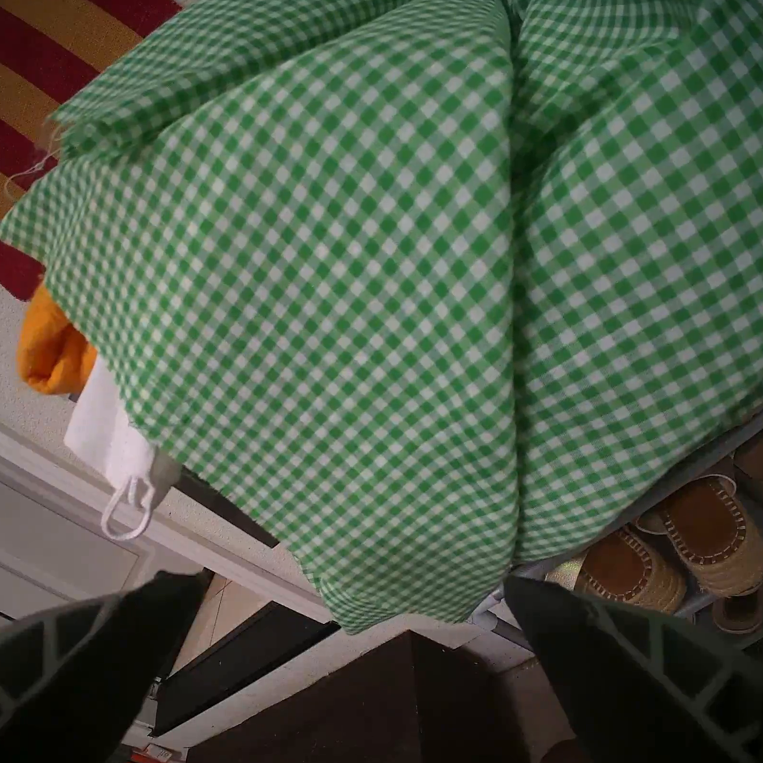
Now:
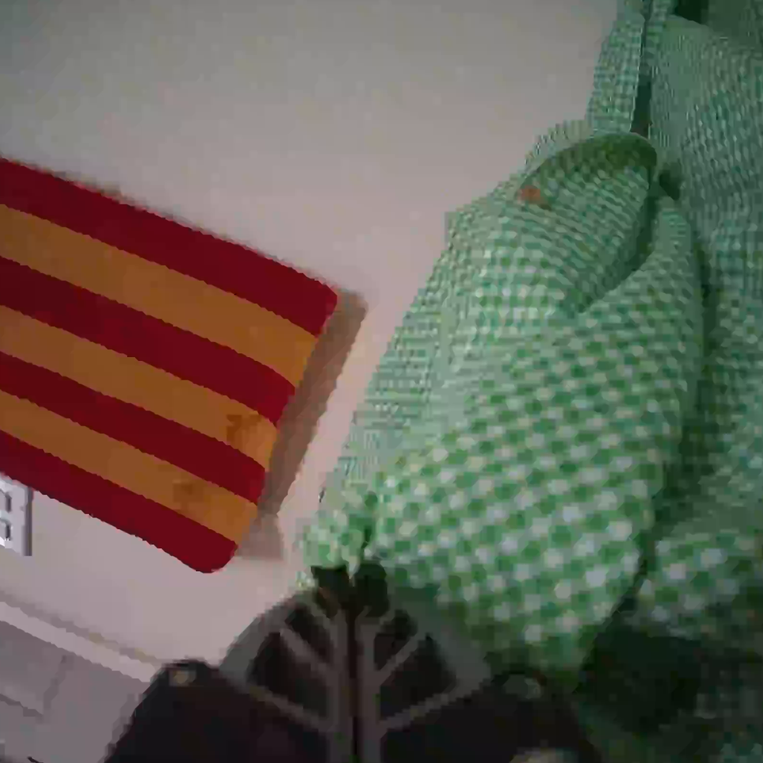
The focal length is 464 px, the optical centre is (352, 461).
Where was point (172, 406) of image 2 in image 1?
[33, 121]
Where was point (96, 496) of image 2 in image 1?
out of view
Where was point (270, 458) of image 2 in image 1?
hidden
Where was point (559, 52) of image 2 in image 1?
out of view
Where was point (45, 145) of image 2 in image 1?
out of view
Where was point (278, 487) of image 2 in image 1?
hidden
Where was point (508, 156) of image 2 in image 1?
out of view
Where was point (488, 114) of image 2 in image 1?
out of view
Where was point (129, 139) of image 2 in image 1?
out of view
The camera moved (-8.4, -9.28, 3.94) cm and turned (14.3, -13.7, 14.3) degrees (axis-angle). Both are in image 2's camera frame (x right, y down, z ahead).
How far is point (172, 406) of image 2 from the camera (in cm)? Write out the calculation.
Same point in image 1: (33, 121)
Lens distortion: too large to triangulate
Depth: about 47.7 cm
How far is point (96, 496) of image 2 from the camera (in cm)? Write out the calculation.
Same point in image 1: out of view, so can't triangulate
Depth: about 51.4 cm
